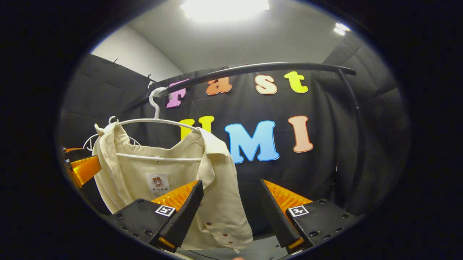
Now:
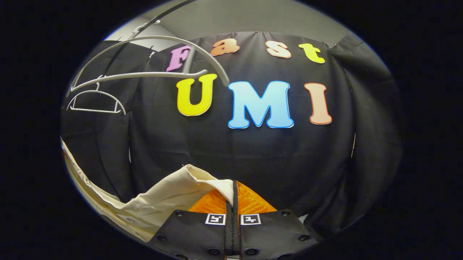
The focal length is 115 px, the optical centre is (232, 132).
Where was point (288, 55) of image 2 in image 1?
[275, 90]
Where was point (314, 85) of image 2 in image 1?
[297, 118]
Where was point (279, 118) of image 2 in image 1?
[267, 153]
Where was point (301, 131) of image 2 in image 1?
[287, 160]
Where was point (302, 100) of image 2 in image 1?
[286, 134]
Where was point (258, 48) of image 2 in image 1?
[248, 86]
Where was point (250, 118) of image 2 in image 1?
[244, 155]
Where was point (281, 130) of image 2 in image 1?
[269, 162]
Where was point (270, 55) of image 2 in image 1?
[259, 93]
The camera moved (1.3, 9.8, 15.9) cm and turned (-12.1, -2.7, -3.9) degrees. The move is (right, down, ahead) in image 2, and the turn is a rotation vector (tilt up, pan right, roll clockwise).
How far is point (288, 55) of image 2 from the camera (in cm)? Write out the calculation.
Same point in image 1: (275, 90)
Lens distortion: too large to triangulate
Depth by eye ≈ 56.2 cm
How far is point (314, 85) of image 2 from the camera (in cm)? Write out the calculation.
Same point in image 1: (297, 118)
Lens distortion: too large to triangulate
Depth by eye ≈ 52.2 cm
